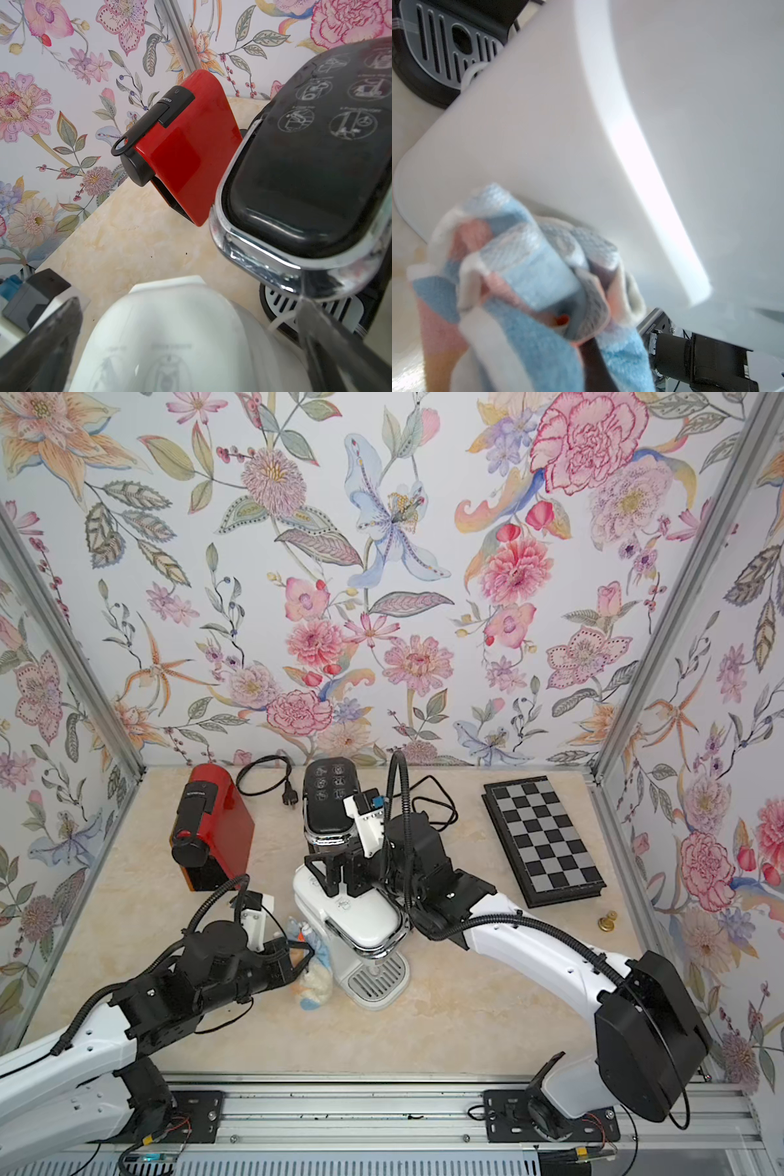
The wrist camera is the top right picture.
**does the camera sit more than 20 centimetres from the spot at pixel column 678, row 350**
Yep

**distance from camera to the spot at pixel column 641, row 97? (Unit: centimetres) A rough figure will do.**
5 centimetres

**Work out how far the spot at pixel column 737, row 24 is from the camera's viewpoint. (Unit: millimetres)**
46 millimetres

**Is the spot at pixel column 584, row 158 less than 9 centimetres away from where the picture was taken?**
Yep

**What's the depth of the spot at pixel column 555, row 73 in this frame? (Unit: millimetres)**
55 millimetres

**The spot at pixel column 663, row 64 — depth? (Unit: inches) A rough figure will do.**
2 inches

